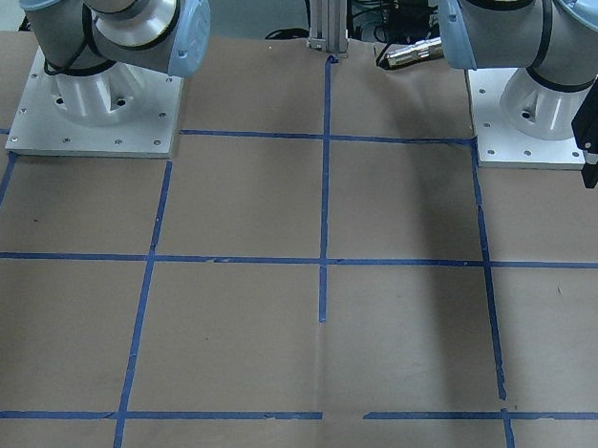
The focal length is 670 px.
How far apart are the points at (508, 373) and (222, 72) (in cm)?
72.0
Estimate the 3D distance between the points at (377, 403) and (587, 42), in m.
0.598
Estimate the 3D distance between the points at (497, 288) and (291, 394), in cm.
33.0
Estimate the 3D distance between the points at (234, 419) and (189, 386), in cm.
7.8
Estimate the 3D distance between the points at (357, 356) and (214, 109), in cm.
51.2
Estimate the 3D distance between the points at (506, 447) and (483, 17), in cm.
57.9
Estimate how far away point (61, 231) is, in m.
0.977
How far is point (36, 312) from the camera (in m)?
0.906
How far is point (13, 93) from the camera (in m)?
1.102
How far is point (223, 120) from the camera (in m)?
1.098
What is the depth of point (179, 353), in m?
0.891
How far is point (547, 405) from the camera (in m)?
0.872
